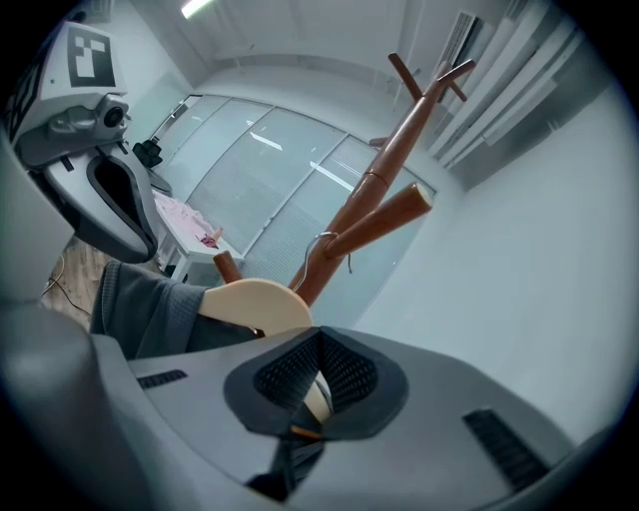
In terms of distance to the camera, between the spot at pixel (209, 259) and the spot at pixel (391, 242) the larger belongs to the spot at pixel (391, 242).
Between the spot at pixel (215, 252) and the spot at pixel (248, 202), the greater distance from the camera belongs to the spot at pixel (248, 202).
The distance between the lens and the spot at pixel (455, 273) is 80.6 cm.
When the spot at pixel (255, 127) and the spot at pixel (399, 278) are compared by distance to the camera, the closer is the spot at pixel (399, 278).
